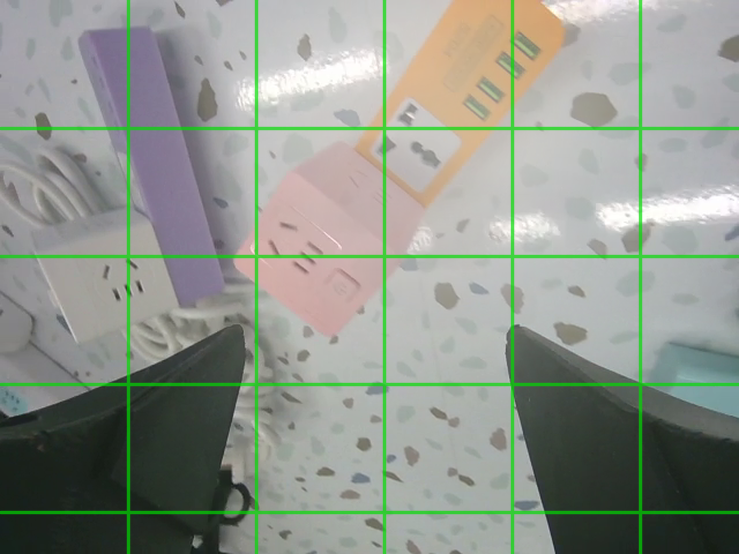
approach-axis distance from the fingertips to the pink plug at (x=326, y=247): 0.051 metres
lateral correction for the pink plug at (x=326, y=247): left
